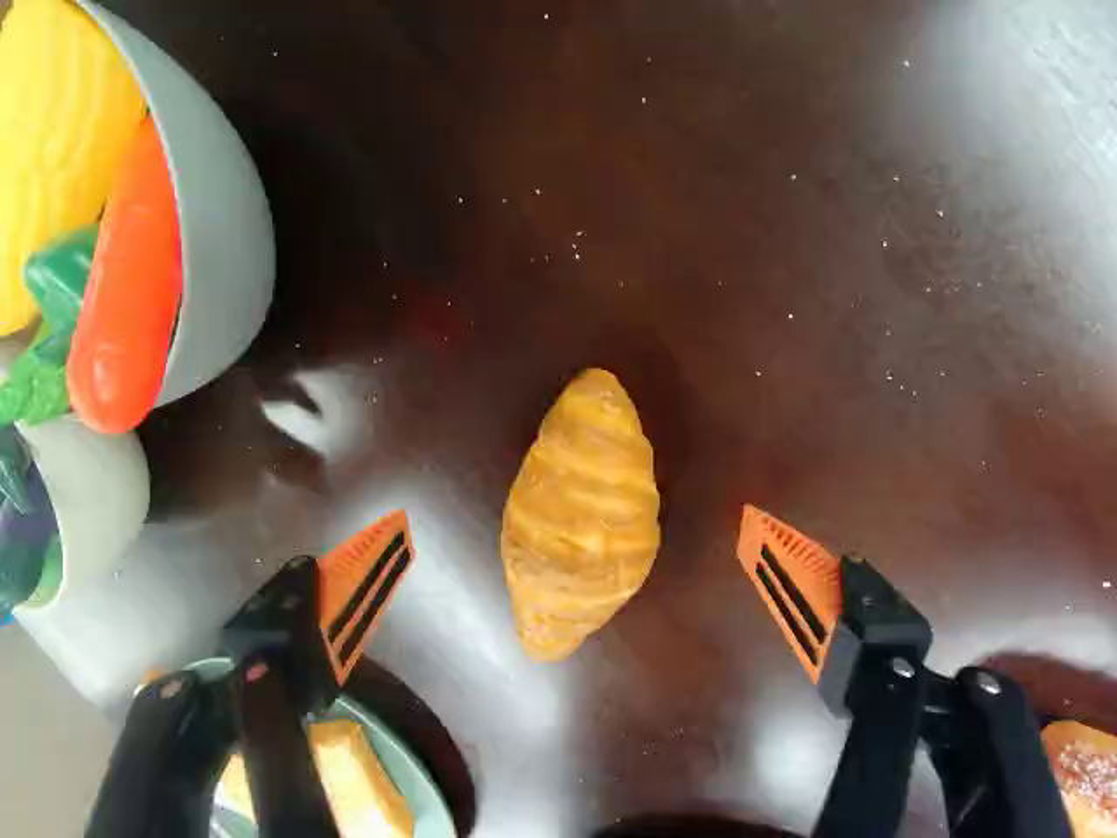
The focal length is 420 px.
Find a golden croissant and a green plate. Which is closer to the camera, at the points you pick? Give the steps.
Golden croissant: pixel (580, 533), depth ≈ 16.0 cm
Green plate: pixel (402, 763), depth ≈ 27.3 cm
Compare the depths: 16.0 < 27.3
Answer: golden croissant
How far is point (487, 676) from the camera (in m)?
0.254
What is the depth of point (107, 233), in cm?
13.4
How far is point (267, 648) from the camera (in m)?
0.104
